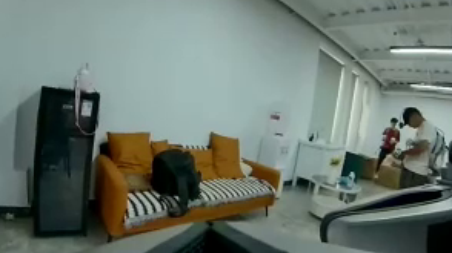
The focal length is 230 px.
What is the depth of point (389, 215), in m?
0.124
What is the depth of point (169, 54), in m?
2.075
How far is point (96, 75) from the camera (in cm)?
171.5
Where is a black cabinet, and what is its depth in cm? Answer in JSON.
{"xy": [62, 157], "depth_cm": 133.2}
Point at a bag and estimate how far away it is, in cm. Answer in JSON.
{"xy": [174, 174], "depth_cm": 155.9}
